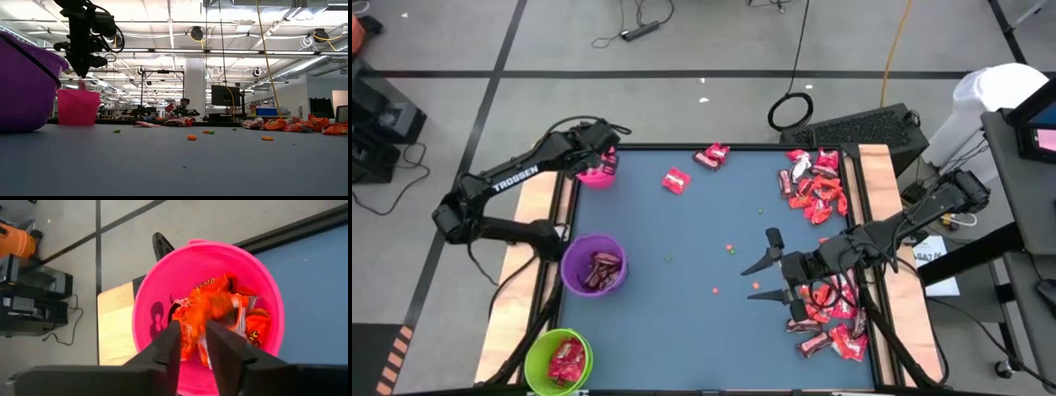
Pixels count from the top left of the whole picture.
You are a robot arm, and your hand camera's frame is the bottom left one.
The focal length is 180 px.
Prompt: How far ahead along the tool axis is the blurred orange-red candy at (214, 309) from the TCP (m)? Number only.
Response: 0.074

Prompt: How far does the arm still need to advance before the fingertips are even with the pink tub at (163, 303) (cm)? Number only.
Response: 11.7

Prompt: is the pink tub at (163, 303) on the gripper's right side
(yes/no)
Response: no

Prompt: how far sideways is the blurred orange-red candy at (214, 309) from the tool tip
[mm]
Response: right by 31

